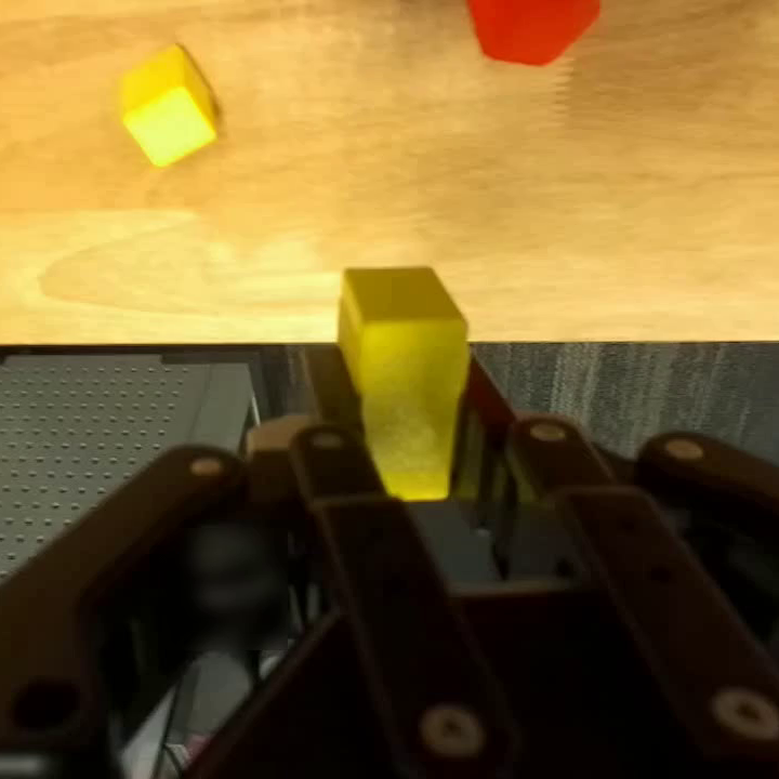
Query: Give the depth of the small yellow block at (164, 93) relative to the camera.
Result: about 28.1 cm
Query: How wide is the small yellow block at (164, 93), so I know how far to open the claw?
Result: about 3.3 cm
